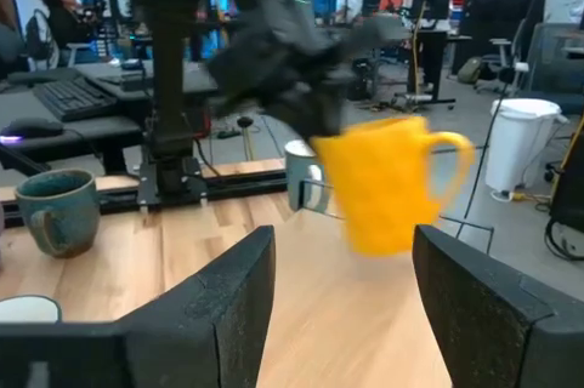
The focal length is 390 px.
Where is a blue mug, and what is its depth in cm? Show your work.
Position in the image: (67, 205)
Edges: (51, 171), (70, 256)
Span in the image = √((70 - 51)² + (256 - 171)²) = 87 px
Actual span ≈ 13.1 cm
Depth = focal length · actual span / span in the image = 390 · 13.1 / 87 = 58.7 cm
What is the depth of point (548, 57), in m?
3.36
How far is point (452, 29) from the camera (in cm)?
498.4
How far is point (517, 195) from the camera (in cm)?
282.0
